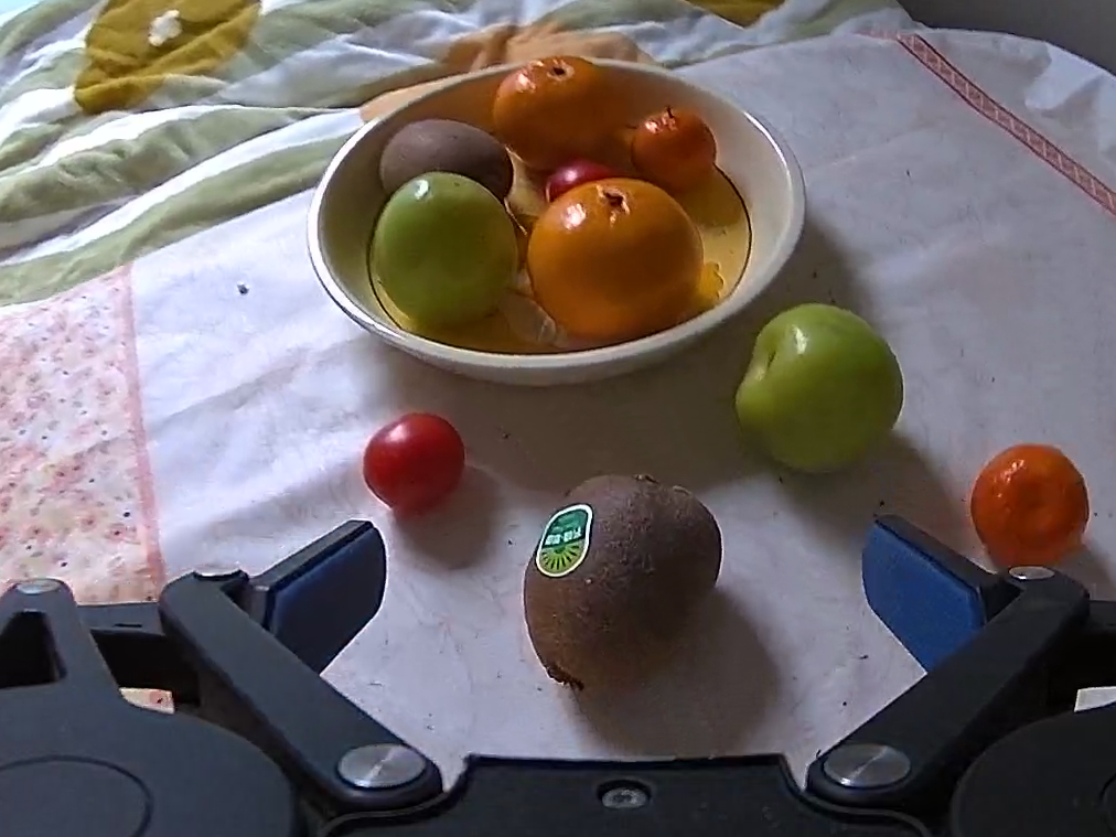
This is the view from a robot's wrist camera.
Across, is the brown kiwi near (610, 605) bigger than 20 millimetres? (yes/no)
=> yes
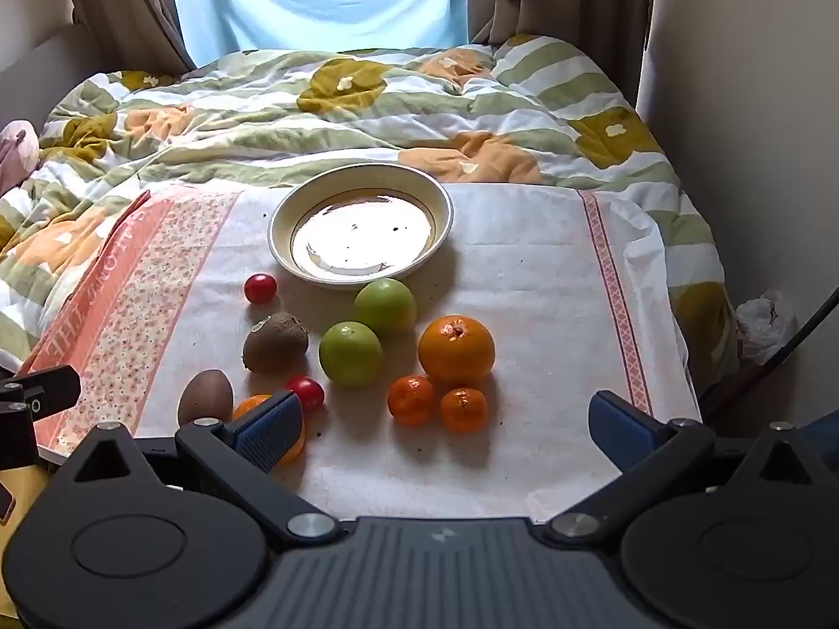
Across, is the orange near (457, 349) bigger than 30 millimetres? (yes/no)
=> yes
